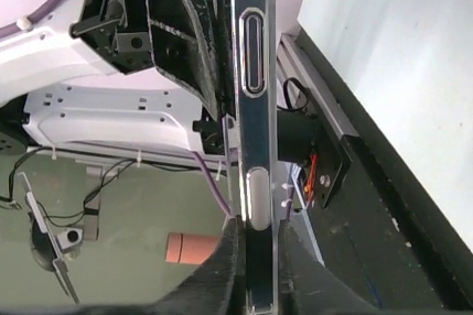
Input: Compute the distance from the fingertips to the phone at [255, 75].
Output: Approx. 0.063 m
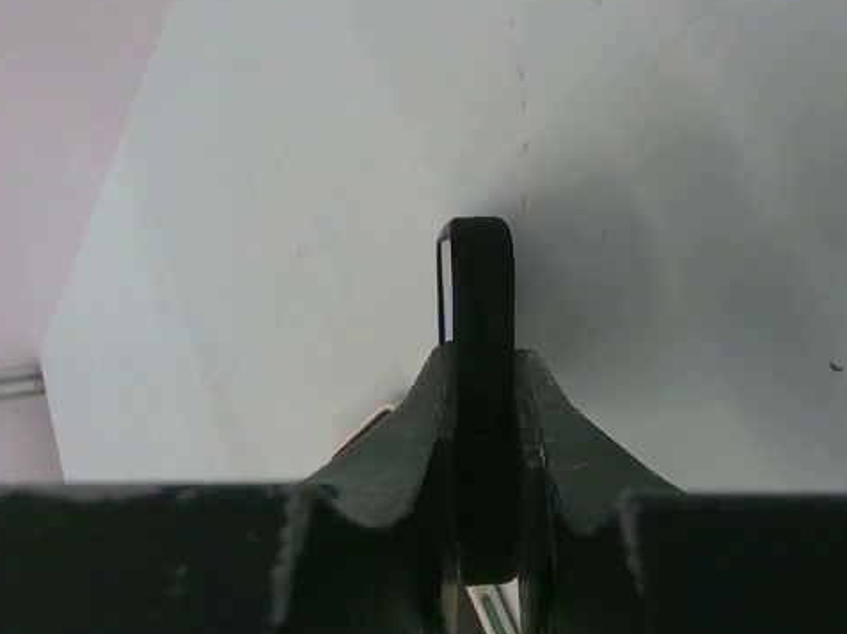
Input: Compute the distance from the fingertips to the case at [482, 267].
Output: Approx. 0.022 m
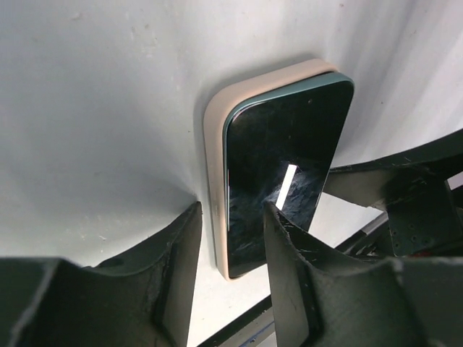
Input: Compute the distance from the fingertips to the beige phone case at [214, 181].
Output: Approx. 0.020 m
